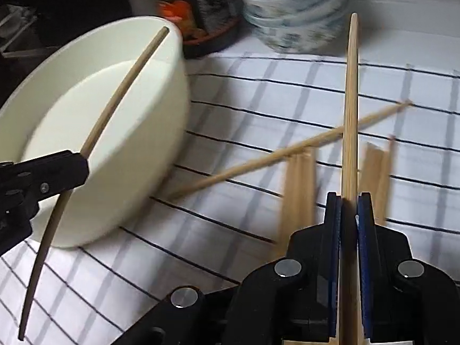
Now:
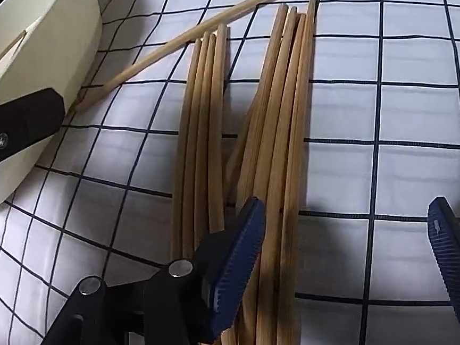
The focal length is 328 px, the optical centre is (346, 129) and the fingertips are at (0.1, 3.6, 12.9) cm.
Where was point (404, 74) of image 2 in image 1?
[457, 224]
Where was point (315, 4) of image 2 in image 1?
[392, 143]
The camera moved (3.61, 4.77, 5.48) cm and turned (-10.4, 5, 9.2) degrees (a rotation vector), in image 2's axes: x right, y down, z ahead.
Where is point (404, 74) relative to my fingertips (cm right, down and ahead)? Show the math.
Same point in image 1: (457, 224)
Lens distortion: too large to triangulate
Depth by eye ≈ 18.8 cm
Right of the camera = (x - centre x) · depth / focal length = (404 - 346) · 18.8 / 328 = 3.3 cm
Down from the camera = (y - centre y) · depth / focal length = (74 - 129) · 18.8 / 328 = -3.2 cm
Offset = (right, down, depth) - fingertips = (3.3, -3.2, 18.8) - (0.1, 3.6, 12.9) = (3.2, -6.8, 5.9) cm
Between the fingers? no
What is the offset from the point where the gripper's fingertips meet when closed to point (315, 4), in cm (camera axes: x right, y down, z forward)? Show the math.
Same point in image 1: (392, 143)
Lens distortion: too large to triangulate
Depth by eye ≈ 22.7 cm
Right of the camera ≈ -2.3 cm
Down from the camera ≈ -9.1 cm
Offset = (right, down, depth) - fingertips = (-2.3, -9.1, 22.7) - (0.1, 3.6, 12.9) = (-2.4, -12.7, 9.8) cm
Between the fingers? no
